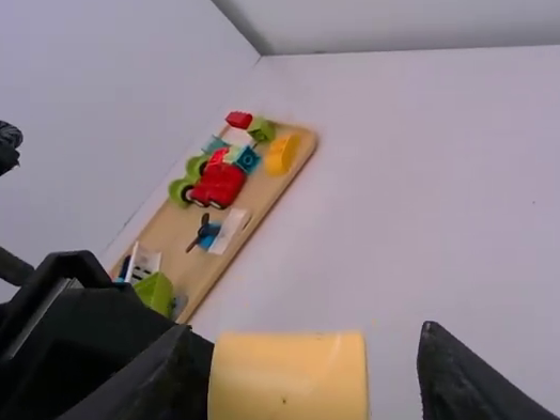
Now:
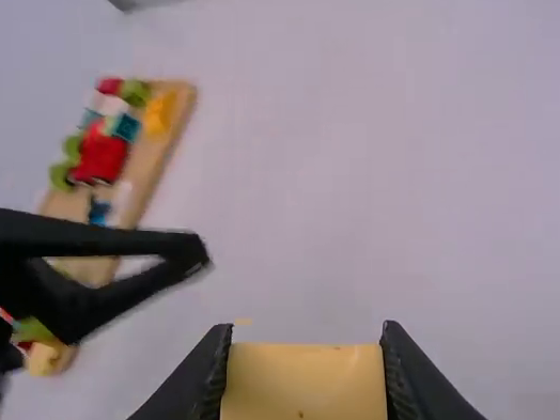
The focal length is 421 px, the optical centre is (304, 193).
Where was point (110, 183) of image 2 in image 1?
[223, 207]
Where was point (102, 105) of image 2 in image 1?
[228, 135]
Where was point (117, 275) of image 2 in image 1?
[212, 294]
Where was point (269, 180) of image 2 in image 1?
[381, 238]
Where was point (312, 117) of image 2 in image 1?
[435, 186]
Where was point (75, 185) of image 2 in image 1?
[190, 202]
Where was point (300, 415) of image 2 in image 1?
moved
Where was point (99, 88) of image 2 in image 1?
[228, 119]
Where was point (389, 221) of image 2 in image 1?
[507, 309]
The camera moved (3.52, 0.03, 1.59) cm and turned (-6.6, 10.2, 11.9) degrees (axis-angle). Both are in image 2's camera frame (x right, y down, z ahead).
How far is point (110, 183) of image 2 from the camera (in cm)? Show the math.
Same point in image 1: (223, 207)
Lens distortion: small
Without the rotation = (223, 207) rotated by (6.6, -10.2, -11.9) degrees = (142, 183)
Shift in x = 142 - 110 = 32 px
Pixels from centre = 142 - 304 = -162 px
Depth = (focal length × move right - pixels from centre × move ahead) / shift = (421 × 3.52 - (-162) × 1.59) / 32 = (1481.92 - (-257.58)) / 32 = 1739.5 / 32 = 54.4 cm
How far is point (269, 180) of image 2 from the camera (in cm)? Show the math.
Same point in image 1: (381, 238)
Lens distortion: small
Without the rotation = (381, 238) rotated by (6.6, -10.2, -11.9) degrees = (308, 180)
Shift in x = 308 - 269 = 39 px
Pixels from centre = 308 - 304 = 4 px
Depth = (focal length × move right - pixels from centre × move ahead) / shift = (421 × 3.52 - 4 × 1.59) / 39 = (1481.92 - 6.36) / 39 = 1475.56 / 39 = 37.8 cm
